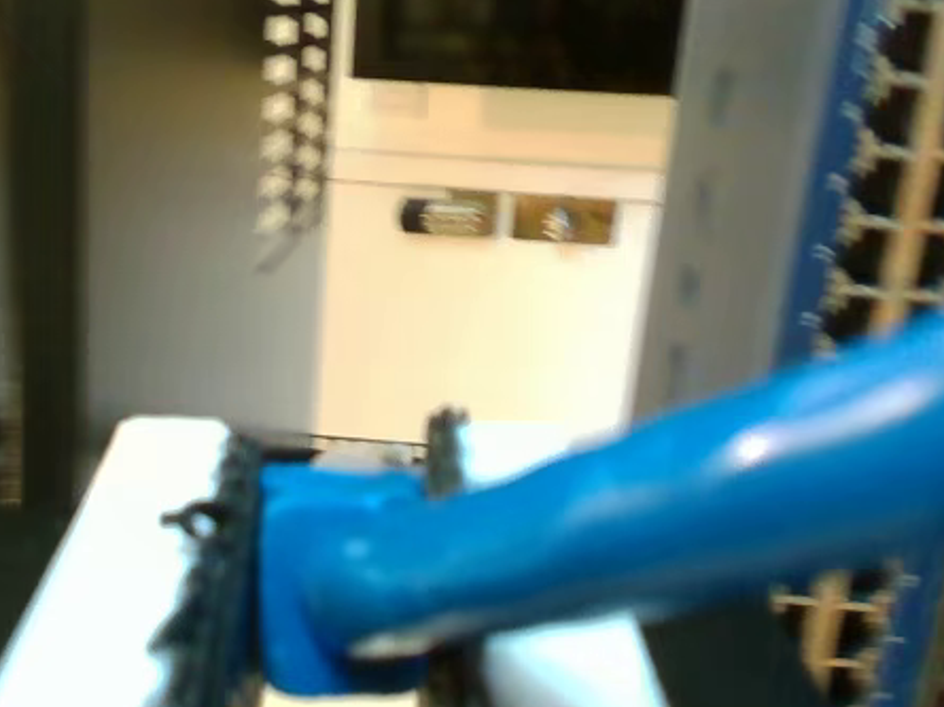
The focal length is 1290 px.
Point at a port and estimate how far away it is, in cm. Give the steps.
Position in the image: (877, 190)
Edges: (877, 160), (877, 215)
Size in pixels = 215 - 160 = 55 px
Physical size ≈ 1.1 cm
Depth = focal length * physical size / size in pixels = 1290 * 1.1 / 55 = 25.8 cm
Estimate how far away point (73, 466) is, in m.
0.31
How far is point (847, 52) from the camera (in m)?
0.25
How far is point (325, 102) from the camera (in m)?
0.62
